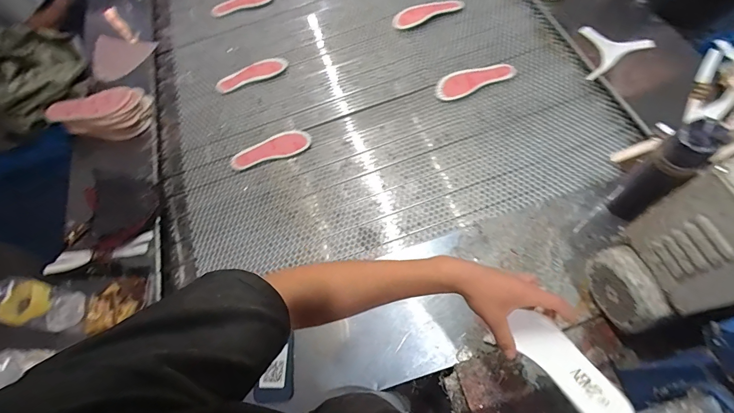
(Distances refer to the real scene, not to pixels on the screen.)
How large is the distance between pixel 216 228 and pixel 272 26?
669mm

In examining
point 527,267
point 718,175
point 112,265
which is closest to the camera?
point 718,175

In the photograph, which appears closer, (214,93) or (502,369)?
(502,369)

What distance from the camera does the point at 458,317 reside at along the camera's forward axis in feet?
2.357

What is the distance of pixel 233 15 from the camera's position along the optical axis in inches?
45.66

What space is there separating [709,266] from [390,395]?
541 millimetres

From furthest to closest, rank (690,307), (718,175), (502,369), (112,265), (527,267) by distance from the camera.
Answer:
(112,265) > (527,267) > (502,369) > (690,307) > (718,175)

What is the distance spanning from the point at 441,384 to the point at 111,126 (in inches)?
42.23

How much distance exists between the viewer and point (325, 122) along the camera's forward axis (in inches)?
40.21

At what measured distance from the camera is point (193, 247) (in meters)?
0.924

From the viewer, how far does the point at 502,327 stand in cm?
45.5

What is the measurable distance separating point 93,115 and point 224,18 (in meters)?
0.489

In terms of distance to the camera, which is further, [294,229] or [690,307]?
[294,229]

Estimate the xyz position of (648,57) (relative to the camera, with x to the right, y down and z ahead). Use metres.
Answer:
(0.864, -0.458, 1.106)

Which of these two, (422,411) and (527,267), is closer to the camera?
(527,267)

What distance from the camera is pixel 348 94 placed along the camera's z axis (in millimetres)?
1049

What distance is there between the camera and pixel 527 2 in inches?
42.74

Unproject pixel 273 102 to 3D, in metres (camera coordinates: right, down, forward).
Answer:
(-0.276, -0.307, 1.063)

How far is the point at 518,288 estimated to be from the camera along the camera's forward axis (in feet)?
1.487

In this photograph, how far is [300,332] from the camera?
71.6 cm

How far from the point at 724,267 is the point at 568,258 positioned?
1.023 feet

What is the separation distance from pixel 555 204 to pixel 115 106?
3.755 feet

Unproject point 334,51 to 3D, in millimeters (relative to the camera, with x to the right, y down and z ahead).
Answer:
(-101, -484, 1127)
